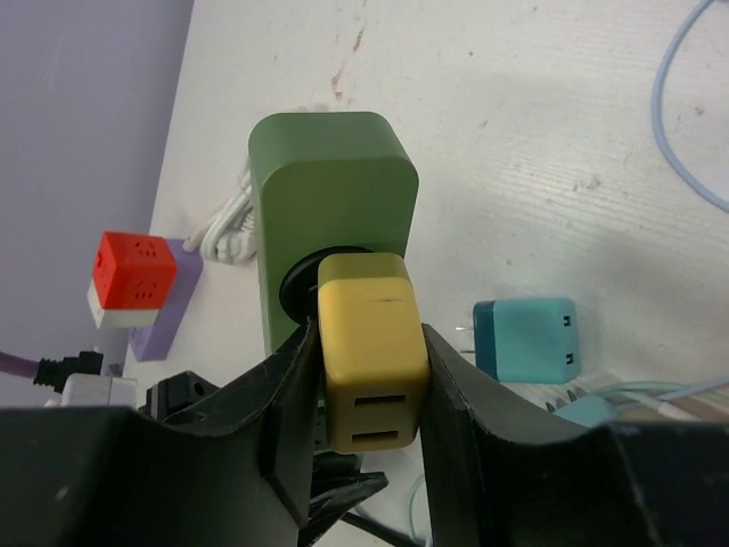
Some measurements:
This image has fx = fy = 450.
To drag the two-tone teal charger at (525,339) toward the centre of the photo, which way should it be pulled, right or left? left
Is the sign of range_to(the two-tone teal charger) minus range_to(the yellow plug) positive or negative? positive
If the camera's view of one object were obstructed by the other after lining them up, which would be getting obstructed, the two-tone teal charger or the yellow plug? the two-tone teal charger
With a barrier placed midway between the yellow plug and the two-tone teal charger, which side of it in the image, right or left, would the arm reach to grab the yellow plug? left
